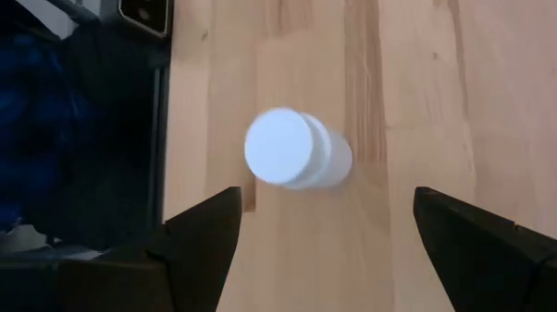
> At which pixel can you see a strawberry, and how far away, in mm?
I can't see the strawberry here.
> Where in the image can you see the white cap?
(280, 146)
